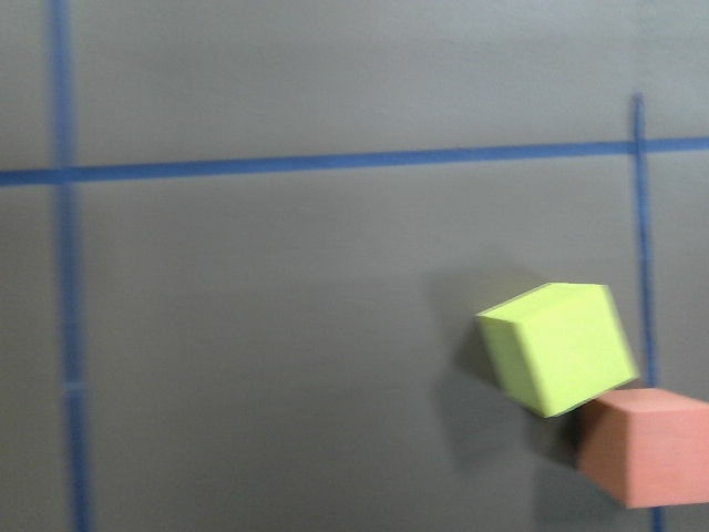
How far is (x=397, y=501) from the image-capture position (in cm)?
35.9

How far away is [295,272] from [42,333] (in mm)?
165

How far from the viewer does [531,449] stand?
1.229 ft

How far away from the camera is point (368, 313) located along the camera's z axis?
0.358 meters

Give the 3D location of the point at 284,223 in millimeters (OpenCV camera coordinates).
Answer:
(-48, -31, 350)

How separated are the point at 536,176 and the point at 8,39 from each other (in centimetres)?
36.7

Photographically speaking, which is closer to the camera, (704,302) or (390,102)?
(390,102)

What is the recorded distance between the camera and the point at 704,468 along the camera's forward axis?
0.327 meters

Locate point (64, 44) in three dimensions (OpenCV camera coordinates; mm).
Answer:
(-187, -144, 331)

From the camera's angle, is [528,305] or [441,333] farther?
[441,333]

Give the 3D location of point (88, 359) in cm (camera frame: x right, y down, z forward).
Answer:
(-17.2, 5.9, 33.1)

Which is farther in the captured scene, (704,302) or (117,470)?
(704,302)

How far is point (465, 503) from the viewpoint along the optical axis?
1.202 feet

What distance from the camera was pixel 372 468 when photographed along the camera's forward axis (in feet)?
1.172

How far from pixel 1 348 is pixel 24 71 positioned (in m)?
0.177

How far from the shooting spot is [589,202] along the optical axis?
38.3 centimetres

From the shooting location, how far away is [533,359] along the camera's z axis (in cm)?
31.1

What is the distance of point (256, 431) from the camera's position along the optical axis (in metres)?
0.346

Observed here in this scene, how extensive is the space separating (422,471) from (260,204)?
218mm

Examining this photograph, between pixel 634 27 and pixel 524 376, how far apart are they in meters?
0.280

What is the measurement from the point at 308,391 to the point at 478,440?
12.7 centimetres
